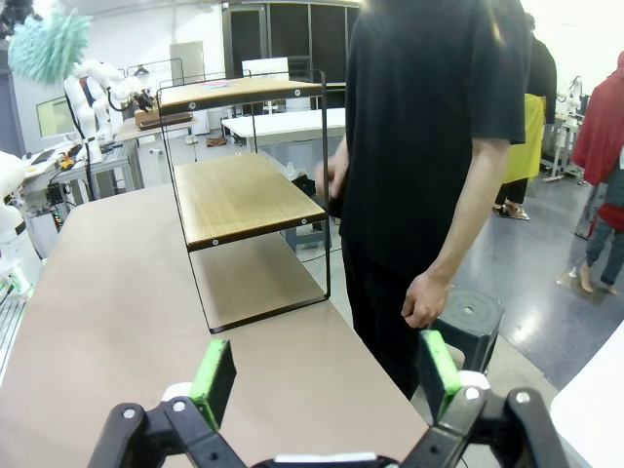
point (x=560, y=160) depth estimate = 3.67 metres
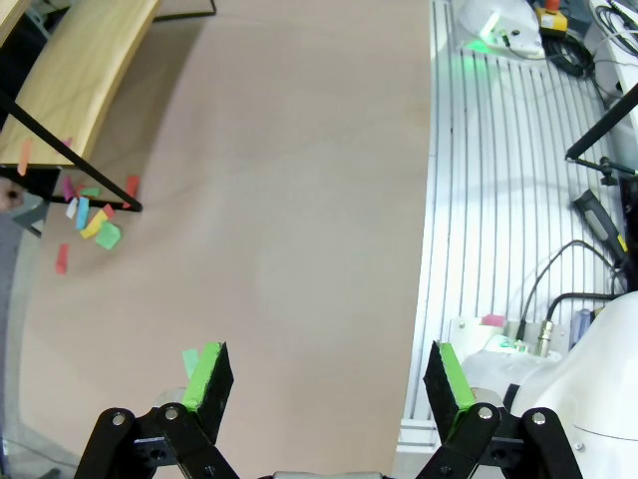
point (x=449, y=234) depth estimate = 0.62 metres
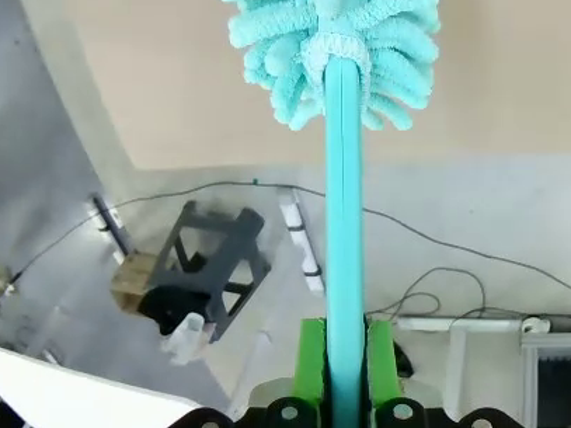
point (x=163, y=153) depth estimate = 0.62 metres
